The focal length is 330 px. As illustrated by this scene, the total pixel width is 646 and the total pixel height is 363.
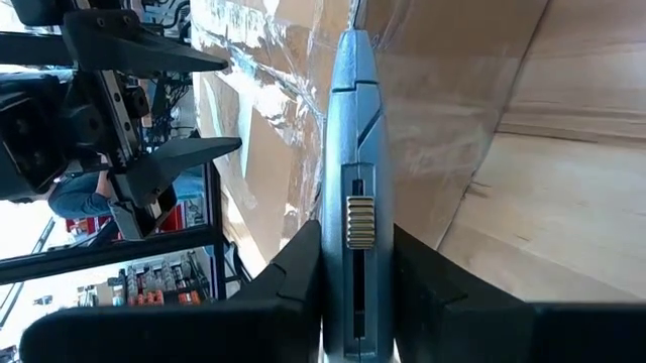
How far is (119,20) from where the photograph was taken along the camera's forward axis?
0.653ft

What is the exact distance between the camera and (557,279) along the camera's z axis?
140 millimetres

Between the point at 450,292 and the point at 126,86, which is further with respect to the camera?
the point at 126,86

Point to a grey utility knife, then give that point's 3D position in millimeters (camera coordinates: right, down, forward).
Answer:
(352,192), at (8, 3, 80)

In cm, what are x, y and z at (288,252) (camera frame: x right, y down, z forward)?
(-0.8, 1.7, 8.0)

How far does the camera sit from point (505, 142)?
15.4cm

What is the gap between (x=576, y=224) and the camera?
0.132 meters

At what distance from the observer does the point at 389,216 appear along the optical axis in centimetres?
8.1

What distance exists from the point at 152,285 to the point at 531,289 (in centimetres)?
368.6

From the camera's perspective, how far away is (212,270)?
72.4 cm

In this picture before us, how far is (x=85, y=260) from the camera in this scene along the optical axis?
559 mm

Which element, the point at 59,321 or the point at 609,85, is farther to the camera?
the point at 609,85

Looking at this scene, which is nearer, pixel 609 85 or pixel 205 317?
pixel 205 317

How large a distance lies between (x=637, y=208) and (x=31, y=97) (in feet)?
0.944

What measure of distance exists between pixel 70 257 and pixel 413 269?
0.660m

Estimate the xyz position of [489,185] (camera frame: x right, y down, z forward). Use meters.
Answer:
(0.084, 0.002, 0.163)

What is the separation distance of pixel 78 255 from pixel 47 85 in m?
0.480

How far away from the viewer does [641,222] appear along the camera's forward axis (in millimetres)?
115
